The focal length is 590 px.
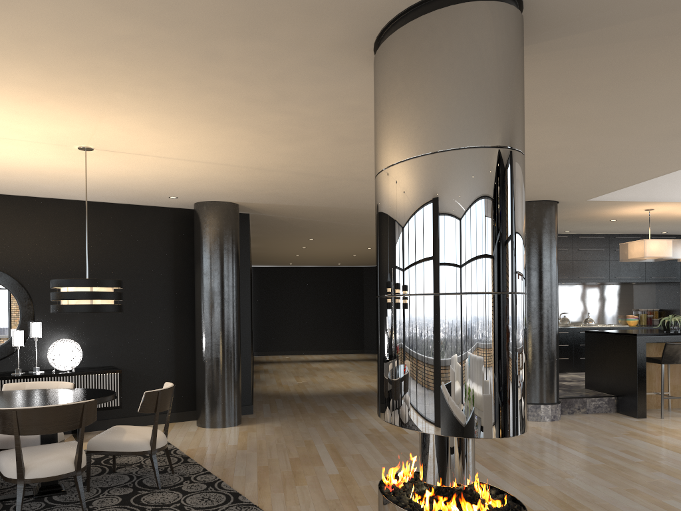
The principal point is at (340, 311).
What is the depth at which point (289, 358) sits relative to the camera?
1698 centimetres

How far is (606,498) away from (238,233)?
4.97 m

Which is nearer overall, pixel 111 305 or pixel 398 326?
pixel 398 326

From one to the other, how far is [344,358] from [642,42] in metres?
14.2

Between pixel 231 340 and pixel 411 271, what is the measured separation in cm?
491

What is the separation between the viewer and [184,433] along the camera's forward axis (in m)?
6.80

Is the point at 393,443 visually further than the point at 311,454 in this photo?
Yes

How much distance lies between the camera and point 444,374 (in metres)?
2.44

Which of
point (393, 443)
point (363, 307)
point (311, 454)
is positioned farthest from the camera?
point (363, 307)

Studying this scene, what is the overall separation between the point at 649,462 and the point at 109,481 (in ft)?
15.5

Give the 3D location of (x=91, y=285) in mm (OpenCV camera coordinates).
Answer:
(-1902, -199, 4484)

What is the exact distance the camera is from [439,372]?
246 cm

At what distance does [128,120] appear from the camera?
4.04m

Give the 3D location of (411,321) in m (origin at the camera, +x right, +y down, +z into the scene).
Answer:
(0.31, 0.04, 2.56)

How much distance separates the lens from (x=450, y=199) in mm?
2422

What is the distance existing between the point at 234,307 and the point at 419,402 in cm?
496

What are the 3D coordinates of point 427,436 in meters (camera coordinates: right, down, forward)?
(0.40, 0.58, 2.73)

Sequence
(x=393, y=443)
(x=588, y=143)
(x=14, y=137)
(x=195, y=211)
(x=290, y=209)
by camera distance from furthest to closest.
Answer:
(x=290, y=209) > (x=195, y=211) > (x=393, y=443) > (x=588, y=143) > (x=14, y=137)

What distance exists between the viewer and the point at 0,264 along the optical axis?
21.3 ft

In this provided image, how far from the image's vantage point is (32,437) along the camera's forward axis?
15.4 feet

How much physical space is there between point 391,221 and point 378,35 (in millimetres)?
915

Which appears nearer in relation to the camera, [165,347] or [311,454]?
[311,454]

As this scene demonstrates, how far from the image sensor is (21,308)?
21.6 feet
